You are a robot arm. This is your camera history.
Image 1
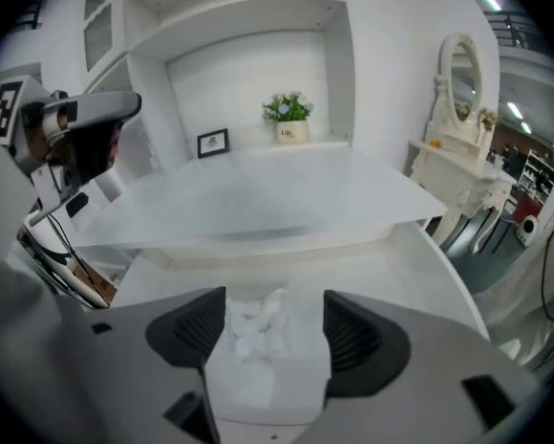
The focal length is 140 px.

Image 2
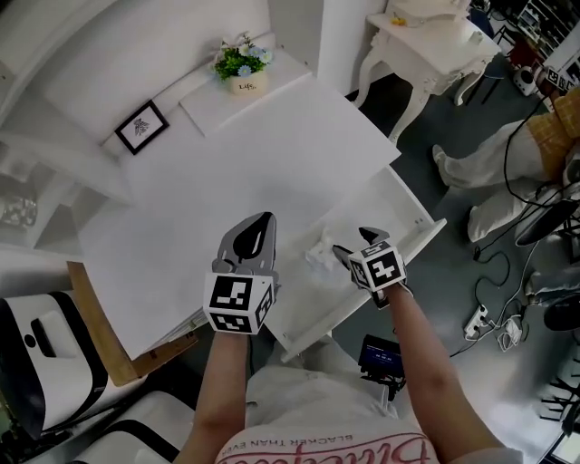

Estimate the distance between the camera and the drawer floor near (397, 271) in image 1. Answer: About 22.7 cm.
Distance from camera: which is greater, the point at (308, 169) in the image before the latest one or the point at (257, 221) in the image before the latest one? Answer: The point at (308, 169) in the image before the latest one is further.
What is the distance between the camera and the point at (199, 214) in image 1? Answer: Around 21.6 cm.
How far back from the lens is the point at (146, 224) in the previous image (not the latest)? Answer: About 21.8 cm.
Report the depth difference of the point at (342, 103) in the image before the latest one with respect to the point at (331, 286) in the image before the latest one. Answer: by 17.6 cm
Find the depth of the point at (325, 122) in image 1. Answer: 55.9 cm, roughly.
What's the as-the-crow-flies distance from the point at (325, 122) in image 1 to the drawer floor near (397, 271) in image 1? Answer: About 64.4 cm, straight-line.
